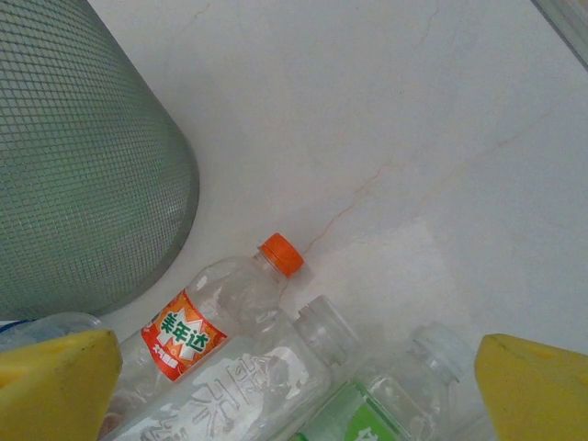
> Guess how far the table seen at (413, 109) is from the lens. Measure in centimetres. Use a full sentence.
Relative to the camera, the table seen at (413, 109) sits at a depth of 30.7 cm.
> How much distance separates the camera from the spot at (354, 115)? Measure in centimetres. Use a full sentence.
The z-distance from the camera to the spot at (354, 115) is 31.5 cm.
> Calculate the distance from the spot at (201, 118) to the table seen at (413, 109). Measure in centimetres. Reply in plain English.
Straight-line distance, the spot at (201, 118) to the table seen at (413, 109): 19.5 cm.
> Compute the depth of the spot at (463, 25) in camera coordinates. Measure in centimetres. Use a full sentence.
The spot at (463, 25) has a depth from the camera of 32.4 cm.
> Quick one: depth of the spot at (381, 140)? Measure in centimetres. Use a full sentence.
From the viewpoint of this photo, the spot at (381, 140) is 30.3 cm away.
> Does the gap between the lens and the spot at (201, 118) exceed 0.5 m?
No
